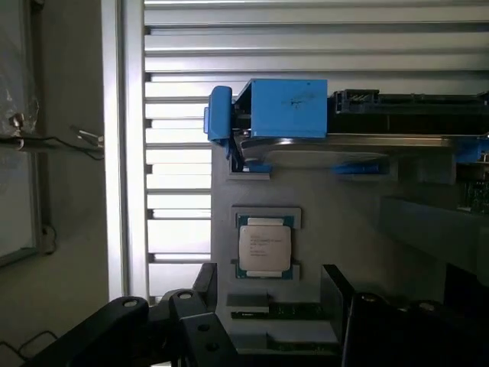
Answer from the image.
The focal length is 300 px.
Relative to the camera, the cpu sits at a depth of 24.4 centimeters.
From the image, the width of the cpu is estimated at 4.3 centimeters.
